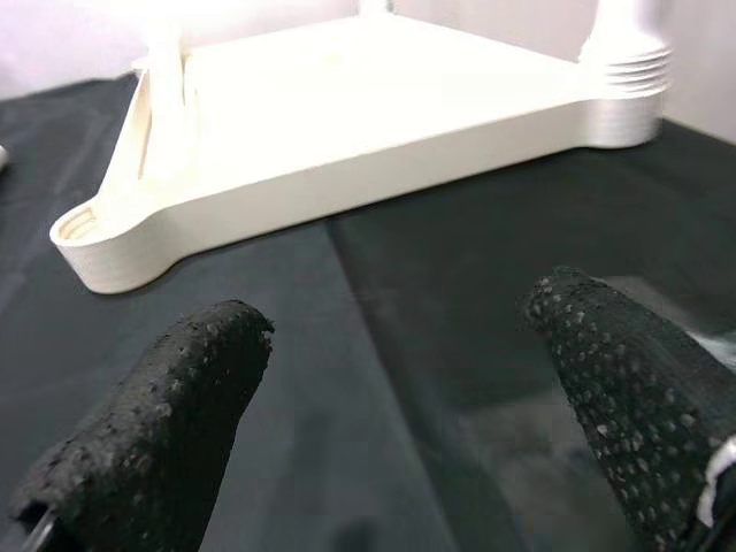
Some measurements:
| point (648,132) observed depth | 298 mm. |
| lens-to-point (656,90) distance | 278 mm. |
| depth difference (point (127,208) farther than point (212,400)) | 179 mm. |
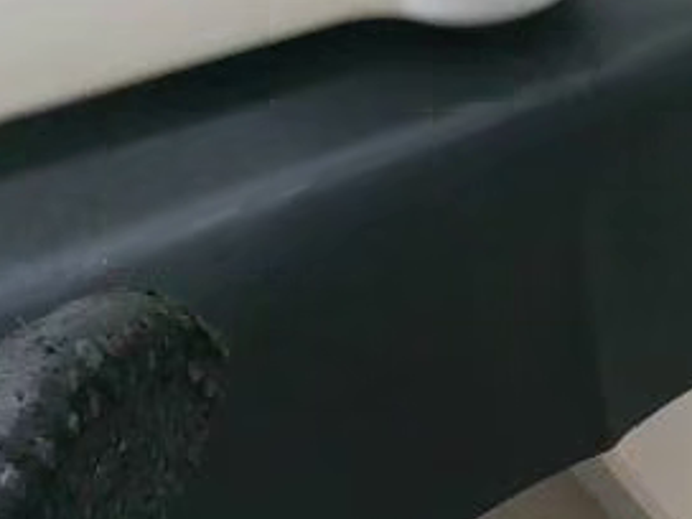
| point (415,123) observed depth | 210 mm. |
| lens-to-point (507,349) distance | 229 mm. |
